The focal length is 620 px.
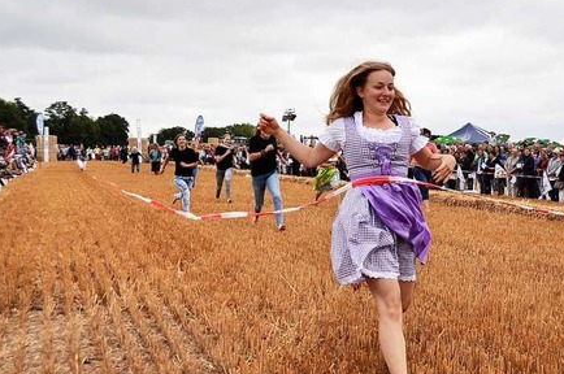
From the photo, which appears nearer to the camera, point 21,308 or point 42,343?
point 42,343

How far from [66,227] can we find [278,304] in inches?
255

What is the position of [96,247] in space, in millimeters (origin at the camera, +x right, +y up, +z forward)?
(-2548, -841, 8705)

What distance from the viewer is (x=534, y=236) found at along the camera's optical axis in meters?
10.6

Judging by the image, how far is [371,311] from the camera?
5.20 meters

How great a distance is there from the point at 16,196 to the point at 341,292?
14965 mm

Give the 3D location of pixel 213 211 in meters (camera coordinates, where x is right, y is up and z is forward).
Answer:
(-1.64, -0.59, 15.09)

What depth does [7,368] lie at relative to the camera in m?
4.08

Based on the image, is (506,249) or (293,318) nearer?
(293,318)

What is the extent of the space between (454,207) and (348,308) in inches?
513

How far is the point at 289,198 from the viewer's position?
1998 cm

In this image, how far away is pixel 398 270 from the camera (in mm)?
3351

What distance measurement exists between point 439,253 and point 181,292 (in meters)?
3.96

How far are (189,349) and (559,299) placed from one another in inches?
136

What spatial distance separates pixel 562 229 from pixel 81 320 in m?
10.2

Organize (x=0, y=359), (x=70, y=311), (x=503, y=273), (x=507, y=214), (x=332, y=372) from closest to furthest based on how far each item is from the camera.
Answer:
(x=332, y=372), (x=0, y=359), (x=70, y=311), (x=503, y=273), (x=507, y=214)

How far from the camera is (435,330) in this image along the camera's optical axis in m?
4.52

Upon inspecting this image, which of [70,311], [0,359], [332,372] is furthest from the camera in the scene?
[70,311]

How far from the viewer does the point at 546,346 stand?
407 centimetres

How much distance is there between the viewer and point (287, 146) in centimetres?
366

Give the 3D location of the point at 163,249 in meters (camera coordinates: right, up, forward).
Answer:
(-1.62, -0.87, 8.55)

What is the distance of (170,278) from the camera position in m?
6.68

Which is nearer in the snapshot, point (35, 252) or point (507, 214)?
point (35, 252)
